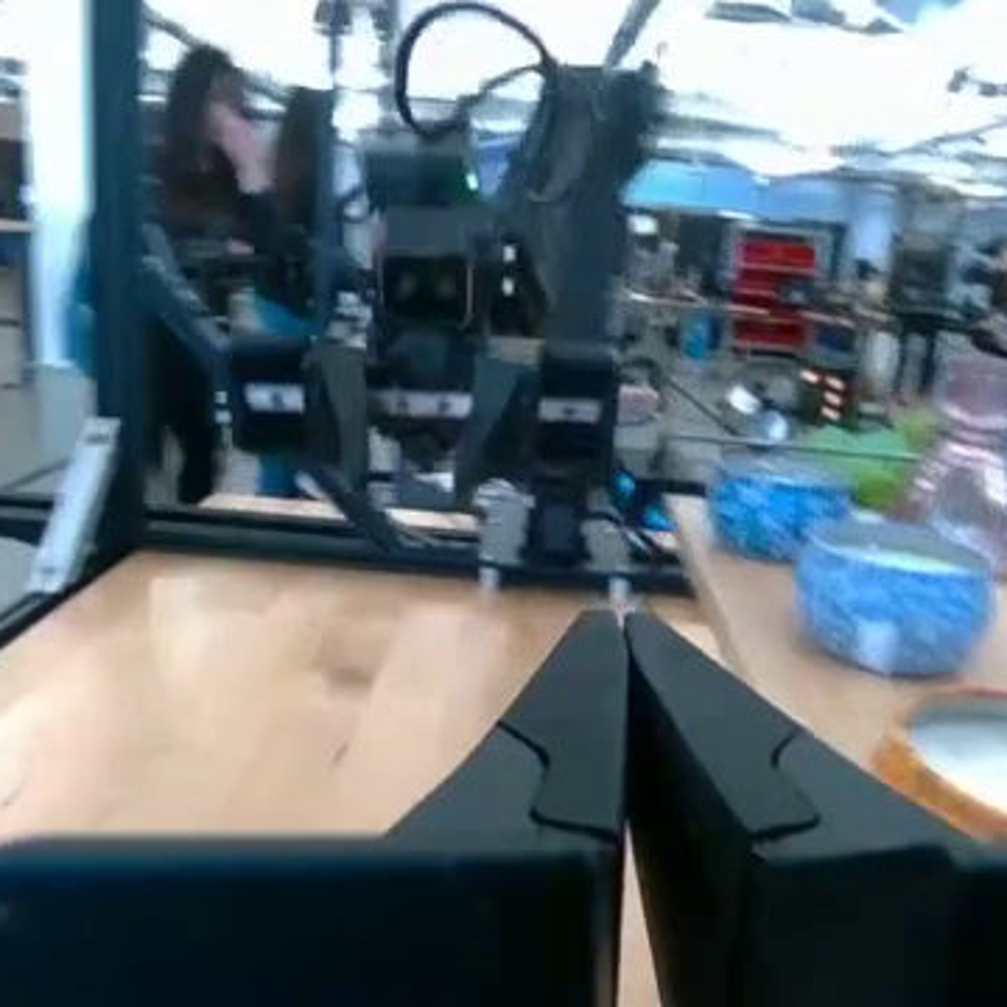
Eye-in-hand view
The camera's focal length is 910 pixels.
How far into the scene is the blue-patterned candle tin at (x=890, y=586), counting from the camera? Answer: 10.9 inches
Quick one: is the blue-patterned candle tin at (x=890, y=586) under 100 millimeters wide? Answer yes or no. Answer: yes
